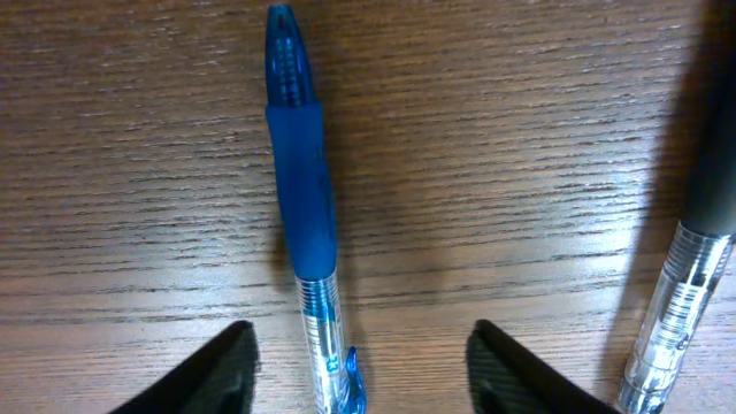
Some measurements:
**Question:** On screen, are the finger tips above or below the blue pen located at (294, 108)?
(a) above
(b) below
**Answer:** (b) below

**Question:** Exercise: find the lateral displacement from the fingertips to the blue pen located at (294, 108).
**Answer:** 14 millimetres to the left

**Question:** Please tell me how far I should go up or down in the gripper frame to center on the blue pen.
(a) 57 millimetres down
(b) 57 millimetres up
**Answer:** (b) 57 millimetres up

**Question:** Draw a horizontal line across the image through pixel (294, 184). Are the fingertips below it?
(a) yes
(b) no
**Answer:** (a) yes

